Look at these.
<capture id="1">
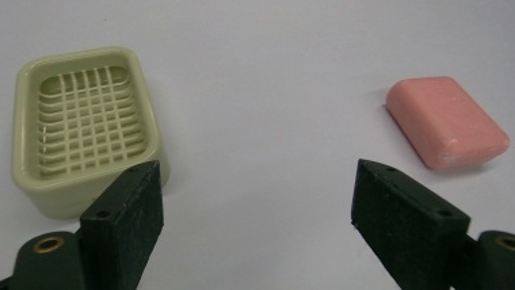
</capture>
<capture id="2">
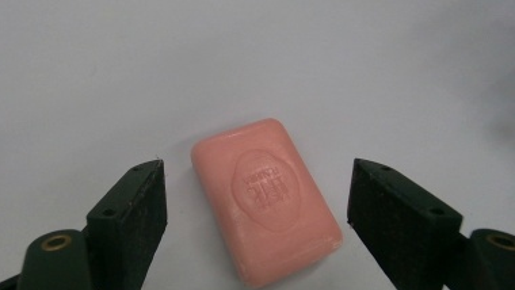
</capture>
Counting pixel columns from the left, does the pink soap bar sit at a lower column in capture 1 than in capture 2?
no
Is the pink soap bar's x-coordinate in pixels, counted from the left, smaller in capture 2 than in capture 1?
yes
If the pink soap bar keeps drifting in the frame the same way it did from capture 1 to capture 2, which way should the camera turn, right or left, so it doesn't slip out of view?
left
